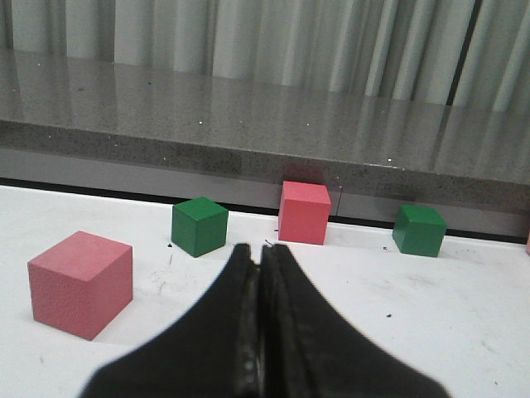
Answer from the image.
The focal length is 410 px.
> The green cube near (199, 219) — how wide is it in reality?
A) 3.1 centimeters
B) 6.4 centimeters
B)
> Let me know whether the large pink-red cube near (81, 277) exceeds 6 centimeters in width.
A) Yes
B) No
A)
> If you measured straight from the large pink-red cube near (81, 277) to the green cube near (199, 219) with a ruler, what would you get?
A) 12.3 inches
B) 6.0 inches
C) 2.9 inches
B)
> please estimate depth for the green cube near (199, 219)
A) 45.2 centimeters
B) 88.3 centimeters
A)
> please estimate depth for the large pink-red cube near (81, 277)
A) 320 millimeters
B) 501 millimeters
A)
